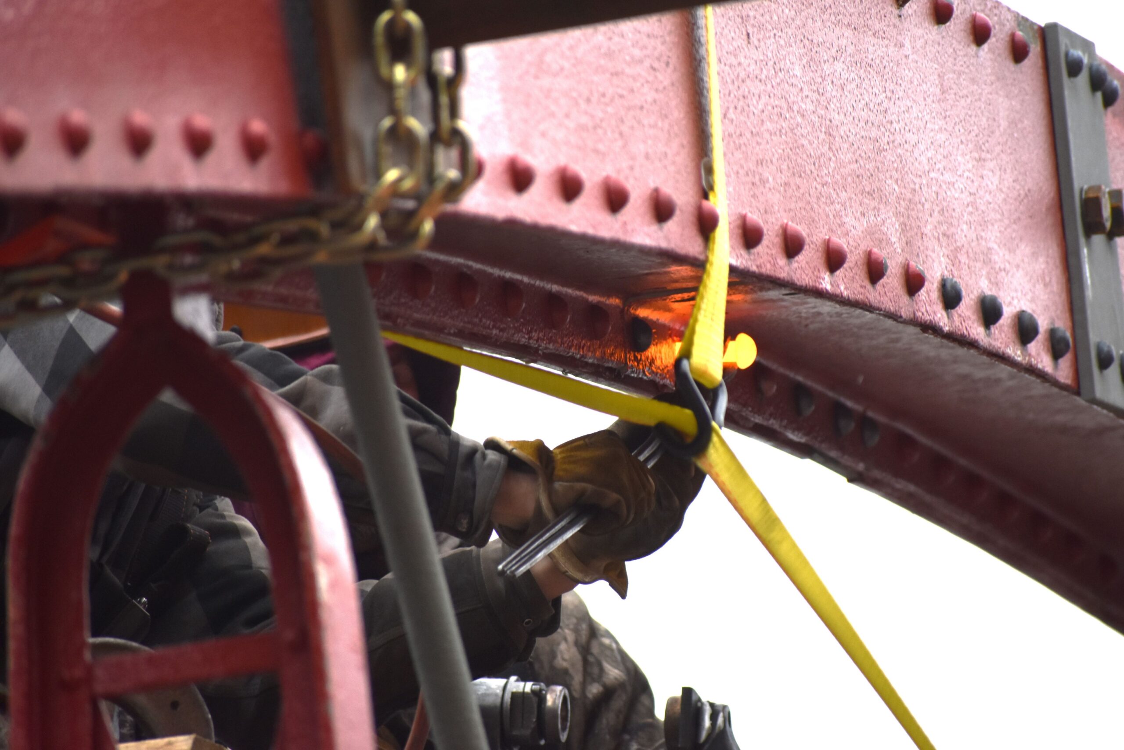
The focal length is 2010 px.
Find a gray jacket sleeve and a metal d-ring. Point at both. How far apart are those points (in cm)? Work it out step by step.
Gray jacket sleeve: pixel (479, 623), depth ≈ 265.7 cm
Metal d-ring: pixel (697, 409), depth ≈ 206.0 cm
Difference in the image plane ≈ 38.3 cm
Depth difference = 265.7 - 206.0 = 59.7 cm
Straight-line distance = √(difference in the image plane² + depth difference²) = √(38.3² + 59.7²) = 70.9 cm
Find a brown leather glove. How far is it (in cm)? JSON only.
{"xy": [613, 493], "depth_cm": 233.3}
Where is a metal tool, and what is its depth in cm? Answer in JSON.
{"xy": [642, 454], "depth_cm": 236.5}
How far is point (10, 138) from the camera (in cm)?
150.0
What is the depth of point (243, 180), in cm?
157.8
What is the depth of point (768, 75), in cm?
215.1
